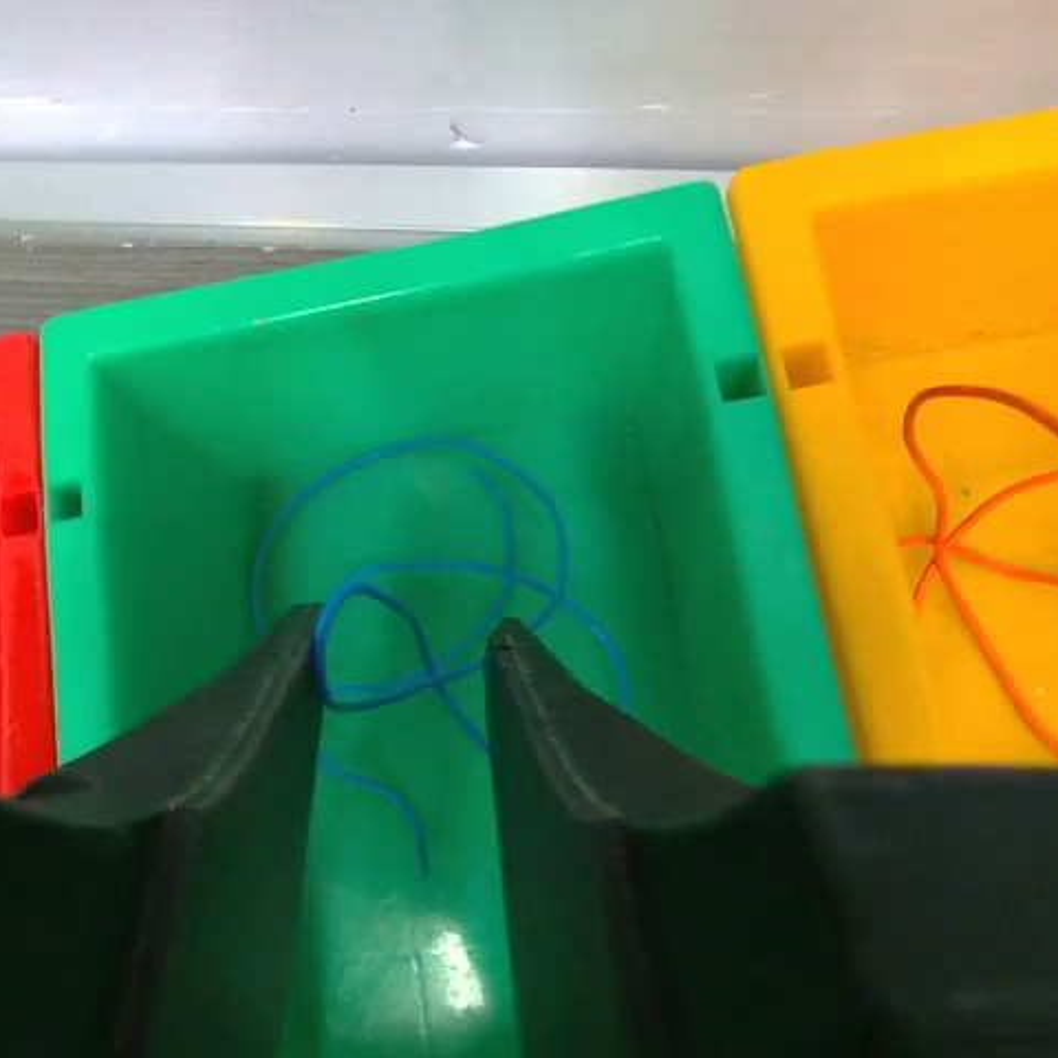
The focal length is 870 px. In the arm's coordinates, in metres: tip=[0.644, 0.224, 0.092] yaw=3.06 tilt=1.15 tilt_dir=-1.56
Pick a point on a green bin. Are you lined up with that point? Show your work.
Green bin: pixel (583, 342)
Where the gripper would land if lowered straight down: (454, 668)
Offset right in the image ~ 0.033 m
Offset up in the image ~ 0.060 m
Image right, in the arm's axes = (cos(yaw), sin(yaw)) = (cos(3.06), sin(3.06)) = (-0.997, 0.082)
Image up, in the arm's axes = (-sin(yaw), cos(yaw)) = (-0.082, -0.997)
Move = offset right * image right + offset up * image up = 0.033 * (-0.997, 0.082) + 0.060 * (-0.082, -0.997) = (-0.038, -0.057) m
New position = tip + move = (0.644, 0.224) + (-0.038, -0.057) = (0.606, 0.167) m
Length of the move = sqrt((-0.038)**2 + (-0.057)**2) = 0.069 m
Lined up (within 0.02 m)? 0.069 >= 0.02, so no
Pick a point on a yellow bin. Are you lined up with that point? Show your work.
Yellow bin: pixel (940, 258)
Where the gripper would land if lowered straight down: (454, 668)
Offset right in the image ~ 0.099 m
Offset up in the image ~ 0.069 m
Image right, in the arm's axes = (cos(yaw), sin(yaw)) = (cos(3.06), sin(3.06)) = (-0.997, 0.082)
Image up, in the arm's axes = (-sin(yaw), cos(yaw)) = (-0.082, -0.997)
Move = offset right * image right + offset up * image up = 0.099 * (-0.997, 0.082) + 0.069 * (-0.082, -0.997) = (-0.104, -0.061) m
New position = tip + move = (0.644, 0.224) + (-0.104, -0.061) = (0.540, 0.163) m
Length of the move = sqrt((-0.104)**2 + (-0.061)**2) = 0.121 m
Lined up (within 0.02 m)? 0.121 >= 0.02, so no
